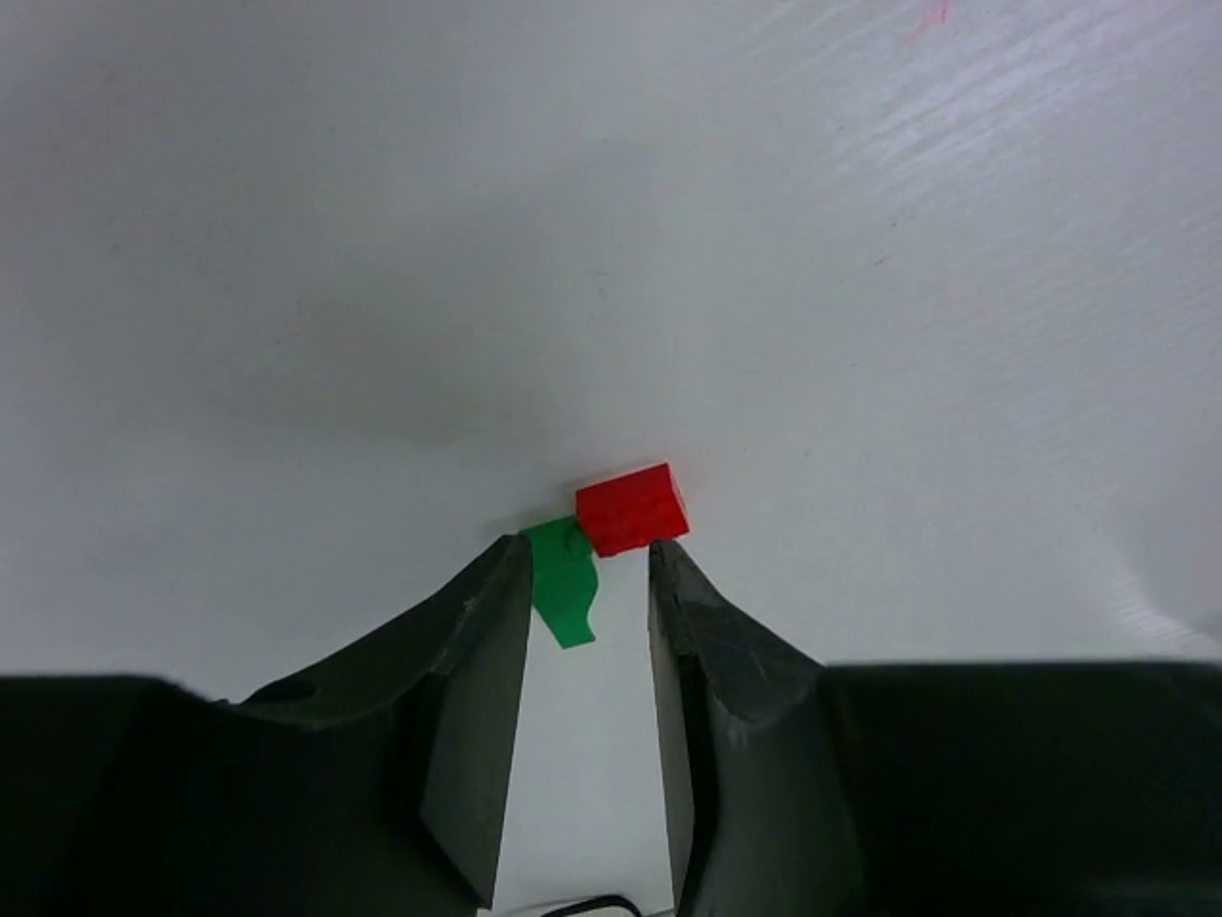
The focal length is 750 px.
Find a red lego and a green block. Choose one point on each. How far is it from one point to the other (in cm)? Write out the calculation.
Red lego: pixel (631, 511), depth ≈ 17.8 cm
Green block: pixel (566, 577), depth ≈ 18.7 cm
Difference in the image plane ≈ 2.4 cm
Depth difference = 18.7 − 17.8 = 0.9 cm
Total distance = √(difference in the image plane² + depth difference²) = √(2.4² + 0.9²) = 2.6 cm
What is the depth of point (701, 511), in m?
0.192
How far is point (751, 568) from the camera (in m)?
0.208
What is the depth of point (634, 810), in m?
0.305
